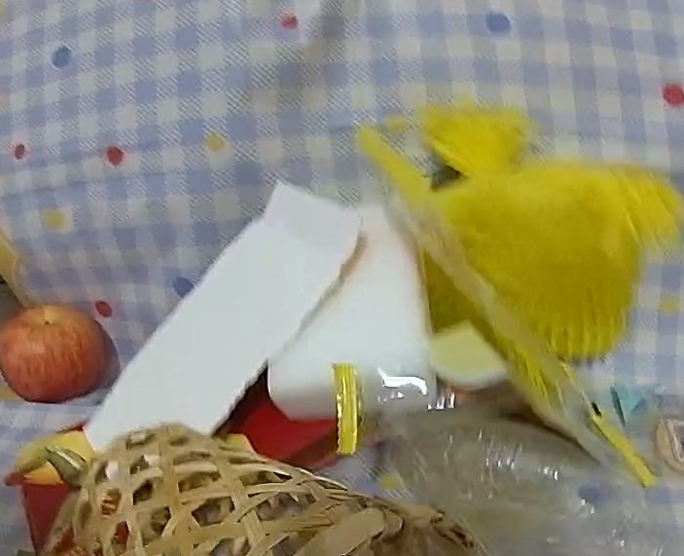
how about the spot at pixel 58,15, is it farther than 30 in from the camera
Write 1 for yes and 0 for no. 0
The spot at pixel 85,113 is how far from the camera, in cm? roughly 36.6 cm
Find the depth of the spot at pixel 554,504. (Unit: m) roughly 0.267 m
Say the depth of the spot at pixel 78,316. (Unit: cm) roughly 41.0 cm
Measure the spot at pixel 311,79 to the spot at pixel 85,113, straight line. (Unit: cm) roughly 14.9 cm
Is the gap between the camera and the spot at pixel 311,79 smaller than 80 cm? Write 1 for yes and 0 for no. 1
